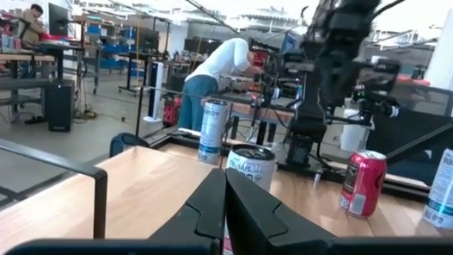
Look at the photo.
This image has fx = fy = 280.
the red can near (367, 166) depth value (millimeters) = 512
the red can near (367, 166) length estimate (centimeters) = 12.8
